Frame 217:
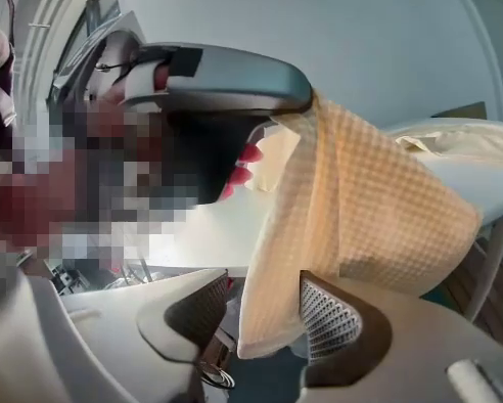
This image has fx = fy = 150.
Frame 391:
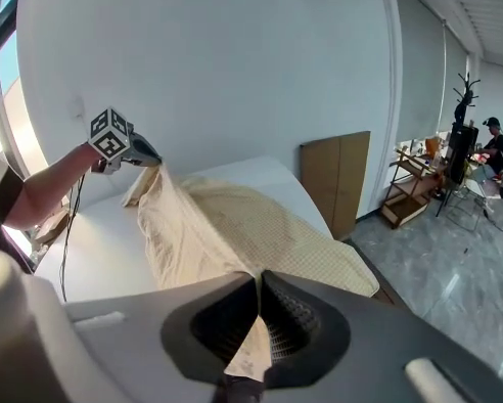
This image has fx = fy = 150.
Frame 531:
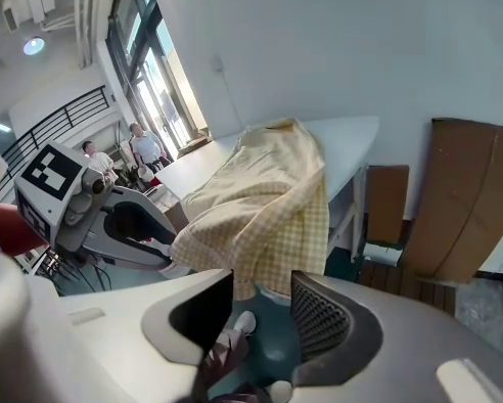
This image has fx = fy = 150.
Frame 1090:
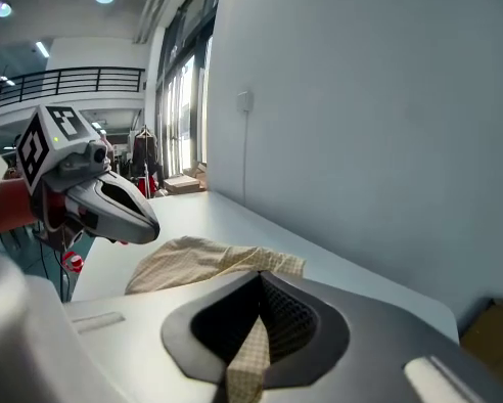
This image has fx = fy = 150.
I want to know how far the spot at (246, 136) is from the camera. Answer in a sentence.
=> Looking through the camera, the spot at (246, 136) is about 70.7 cm away.
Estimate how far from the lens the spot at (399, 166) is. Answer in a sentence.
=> Measured from the camera, the spot at (399, 166) is 30.4 cm away.
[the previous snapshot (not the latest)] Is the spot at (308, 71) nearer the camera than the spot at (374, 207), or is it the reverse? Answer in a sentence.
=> Measured from the camera, the closer of the spot at (308, 71) and the spot at (374, 207) is the spot at (308, 71).
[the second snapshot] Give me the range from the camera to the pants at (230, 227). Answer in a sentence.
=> The distance from the camera to the pants at (230, 227) is 33.5 cm.
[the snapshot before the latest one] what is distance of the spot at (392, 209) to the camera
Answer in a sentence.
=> From where the picture was taken, the spot at (392, 209) is about 65.0 cm away.
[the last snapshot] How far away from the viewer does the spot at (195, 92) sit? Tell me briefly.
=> The spot at (195, 92) sits 159.8 cm from the camera.
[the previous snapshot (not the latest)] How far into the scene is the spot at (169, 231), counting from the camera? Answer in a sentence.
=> The camera is separated from the spot at (169, 231) by 19.0 cm.
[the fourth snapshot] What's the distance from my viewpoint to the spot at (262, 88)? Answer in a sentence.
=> The camera is separated from the spot at (262, 88) by 57.6 cm.
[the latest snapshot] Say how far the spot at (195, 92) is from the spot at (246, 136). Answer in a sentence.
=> As the crow flies, the spot at (195, 92) to the spot at (246, 136) is 150.6 cm.
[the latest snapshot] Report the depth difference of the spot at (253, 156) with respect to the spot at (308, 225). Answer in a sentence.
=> Relative to the spot at (308, 225), the spot at (253, 156) is further back by 14.8 cm.
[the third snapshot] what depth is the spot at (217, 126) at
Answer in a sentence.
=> The spot at (217, 126) has a depth from the camera of 119.9 cm.
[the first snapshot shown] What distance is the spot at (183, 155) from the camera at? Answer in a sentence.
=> The estimated depth of the spot at (183, 155) from the camera is 8.3 cm.
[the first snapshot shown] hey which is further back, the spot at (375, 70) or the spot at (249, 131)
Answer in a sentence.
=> Between the spot at (375, 70) and the spot at (249, 131), the greater distance from the camera belongs to the spot at (375, 70).
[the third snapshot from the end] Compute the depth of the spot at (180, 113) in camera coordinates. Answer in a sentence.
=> The distance between the lens and the spot at (180, 113) is 60.3 cm.
